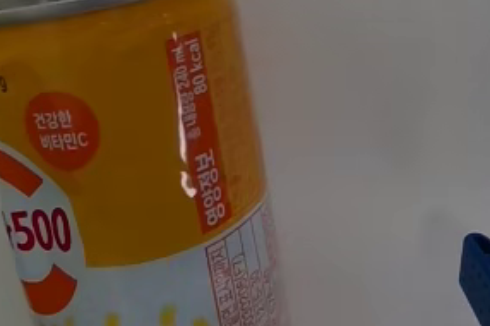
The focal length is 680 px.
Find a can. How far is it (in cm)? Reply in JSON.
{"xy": [146, 289], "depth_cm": 11.7}
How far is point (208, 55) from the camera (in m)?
0.116
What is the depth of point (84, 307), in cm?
12.0
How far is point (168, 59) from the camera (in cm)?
11.1
